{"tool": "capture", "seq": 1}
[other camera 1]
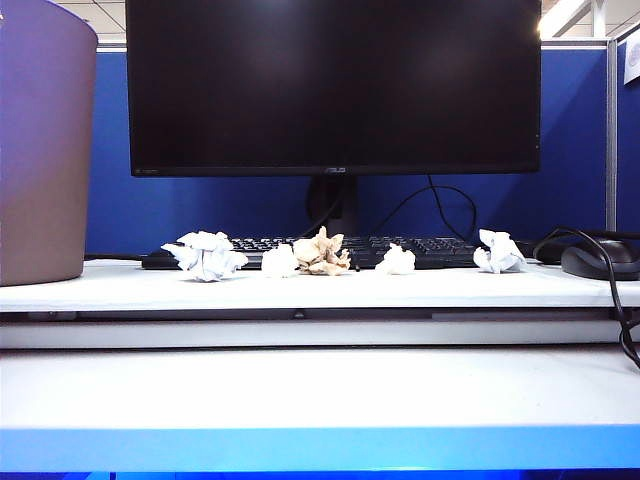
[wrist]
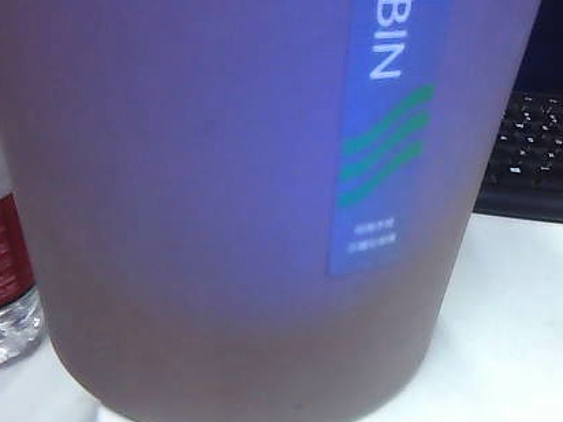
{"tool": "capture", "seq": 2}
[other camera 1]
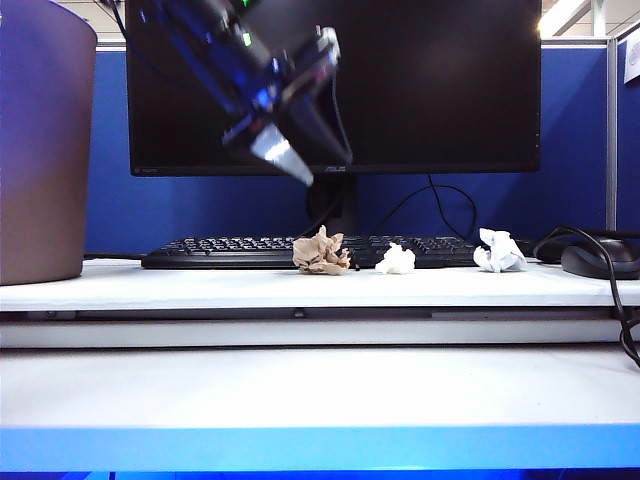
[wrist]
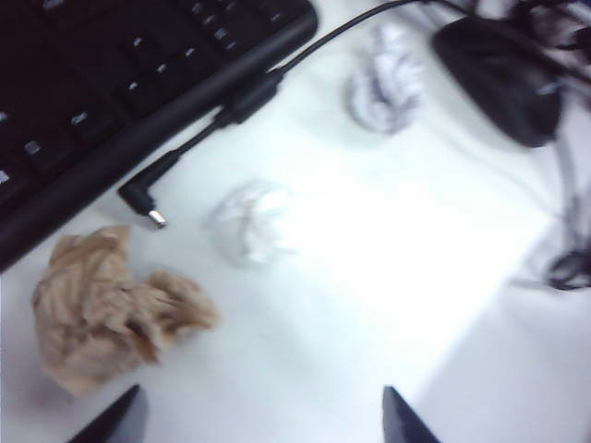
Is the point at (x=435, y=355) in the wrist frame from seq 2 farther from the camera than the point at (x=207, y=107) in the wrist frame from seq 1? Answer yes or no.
Yes.
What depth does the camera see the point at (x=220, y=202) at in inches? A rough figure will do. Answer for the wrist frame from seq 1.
About 6 in.
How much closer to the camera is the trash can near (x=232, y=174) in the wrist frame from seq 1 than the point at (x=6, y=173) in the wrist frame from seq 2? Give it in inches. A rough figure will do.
1 in.
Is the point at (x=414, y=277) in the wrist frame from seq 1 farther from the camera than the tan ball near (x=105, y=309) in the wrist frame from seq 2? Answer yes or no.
Yes.
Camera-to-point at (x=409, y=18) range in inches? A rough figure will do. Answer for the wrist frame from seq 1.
About 6 in.
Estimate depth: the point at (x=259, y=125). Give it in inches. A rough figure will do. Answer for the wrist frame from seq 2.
About 10 in.
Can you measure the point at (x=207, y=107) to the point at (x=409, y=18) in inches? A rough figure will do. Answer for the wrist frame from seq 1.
About 2 in.
